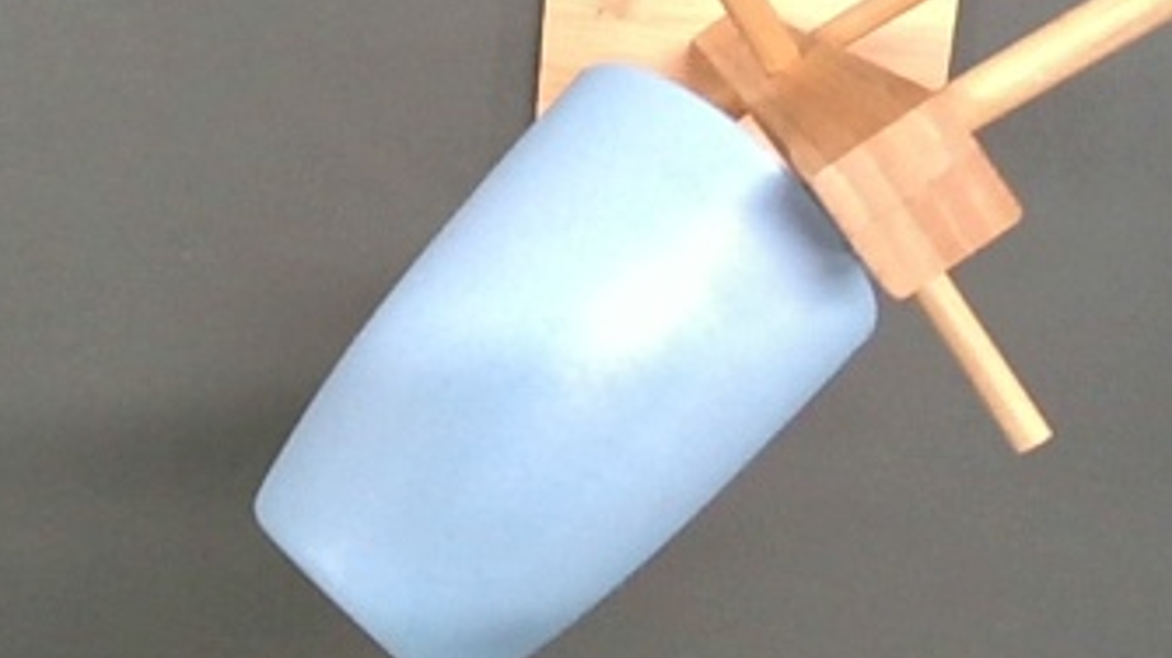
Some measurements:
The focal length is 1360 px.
How wide does the hand have to open to take the pale-blue cup seen at (x=638, y=295)? Tell me briefly.
For the pale-blue cup seen at (x=638, y=295), the width is 6.9 cm.
Looking at this picture, how long is the pale-blue cup seen at (x=638, y=295)? Tell me briefly.
End to end, the pale-blue cup seen at (x=638, y=295) spans about 10.8 cm.
Tell me how far into the scene the pale-blue cup seen at (x=638, y=295) sits, measured from the camera. Tell me briefly.
The distance from the camera to the pale-blue cup seen at (x=638, y=295) is 23.5 cm.
